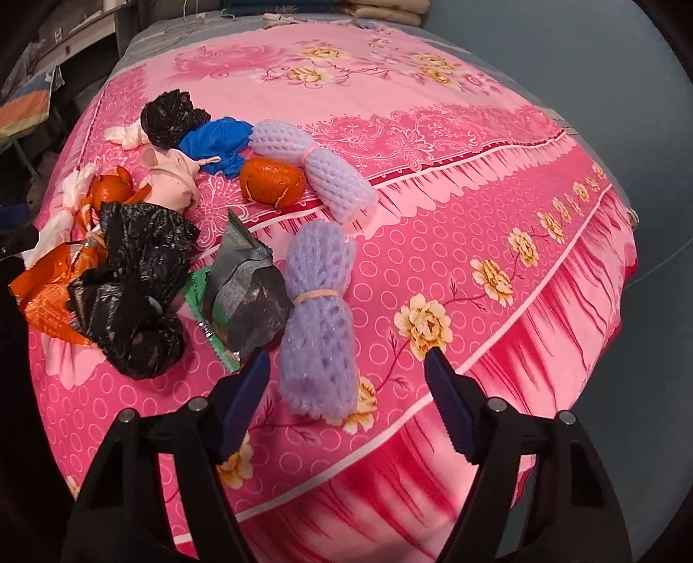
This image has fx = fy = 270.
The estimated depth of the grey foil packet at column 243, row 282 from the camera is 5.3 inches.
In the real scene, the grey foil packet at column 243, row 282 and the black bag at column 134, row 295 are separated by 2.7 inches, point to point.
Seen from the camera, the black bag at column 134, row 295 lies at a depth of 4.5 inches.
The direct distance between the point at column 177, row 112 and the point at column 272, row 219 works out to 6.9 inches.
